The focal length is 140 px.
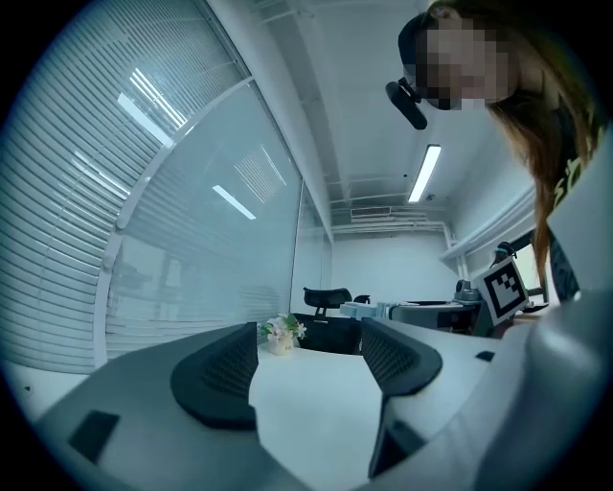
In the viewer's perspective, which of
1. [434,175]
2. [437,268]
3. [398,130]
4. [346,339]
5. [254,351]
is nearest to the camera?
[254,351]

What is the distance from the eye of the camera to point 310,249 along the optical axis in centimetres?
176.7

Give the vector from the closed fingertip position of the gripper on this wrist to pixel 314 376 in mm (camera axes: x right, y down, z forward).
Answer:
(10, 408, 303)

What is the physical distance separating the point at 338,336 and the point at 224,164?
1128mm

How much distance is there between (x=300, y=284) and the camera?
134.1 cm

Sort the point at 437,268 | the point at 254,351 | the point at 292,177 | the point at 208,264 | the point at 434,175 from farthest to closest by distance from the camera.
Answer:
the point at 437,268 > the point at 434,175 > the point at 292,177 > the point at 208,264 > the point at 254,351

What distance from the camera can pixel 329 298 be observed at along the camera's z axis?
2.988ft

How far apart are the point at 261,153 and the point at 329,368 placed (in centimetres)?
120.1

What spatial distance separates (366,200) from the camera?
3.233 m

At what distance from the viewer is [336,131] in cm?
183.0

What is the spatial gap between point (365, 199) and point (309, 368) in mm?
3448

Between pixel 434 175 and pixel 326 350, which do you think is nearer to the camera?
pixel 326 350

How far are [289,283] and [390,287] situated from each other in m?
2.793

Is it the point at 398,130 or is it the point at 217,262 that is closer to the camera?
the point at 217,262

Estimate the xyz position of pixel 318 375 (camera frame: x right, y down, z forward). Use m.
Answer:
(0.033, 0.464, 0.419)

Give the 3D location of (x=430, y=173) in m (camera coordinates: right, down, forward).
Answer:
(1.777, -1.088, 1.611)

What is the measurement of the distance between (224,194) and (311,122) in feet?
7.069

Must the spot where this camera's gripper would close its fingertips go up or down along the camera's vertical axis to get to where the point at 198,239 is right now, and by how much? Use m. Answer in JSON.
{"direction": "up", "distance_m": 0.081}

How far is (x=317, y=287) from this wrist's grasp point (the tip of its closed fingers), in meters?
1.927

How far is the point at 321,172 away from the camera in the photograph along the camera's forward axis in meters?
2.495

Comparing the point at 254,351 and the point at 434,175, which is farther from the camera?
the point at 434,175

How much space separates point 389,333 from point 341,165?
2.865 metres

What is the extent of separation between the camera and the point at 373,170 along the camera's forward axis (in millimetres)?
2445

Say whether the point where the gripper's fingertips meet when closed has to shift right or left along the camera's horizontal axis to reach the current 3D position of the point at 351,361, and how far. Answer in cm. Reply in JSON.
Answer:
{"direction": "right", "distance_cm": 18.4}

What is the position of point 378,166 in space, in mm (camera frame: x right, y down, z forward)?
(1297, -1511, 2343)

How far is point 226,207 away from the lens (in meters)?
0.568

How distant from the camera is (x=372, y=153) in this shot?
2.124 meters
